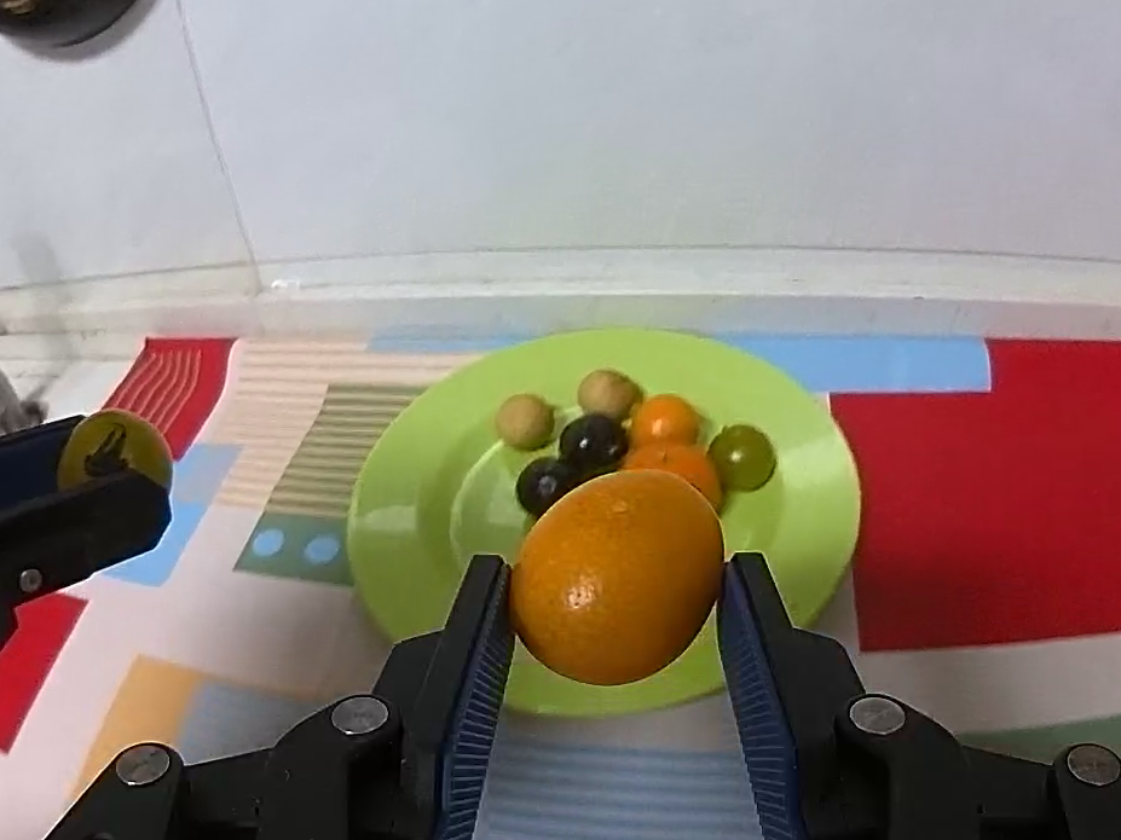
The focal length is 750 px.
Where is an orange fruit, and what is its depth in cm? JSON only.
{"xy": [614, 581], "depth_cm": 10.0}
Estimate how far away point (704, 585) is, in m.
0.105
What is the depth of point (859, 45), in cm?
30.6
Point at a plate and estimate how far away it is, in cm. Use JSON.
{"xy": [433, 500], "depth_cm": 32.4}
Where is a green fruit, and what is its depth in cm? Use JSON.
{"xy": [741, 451], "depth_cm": 31.1}
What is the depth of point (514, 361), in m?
0.387
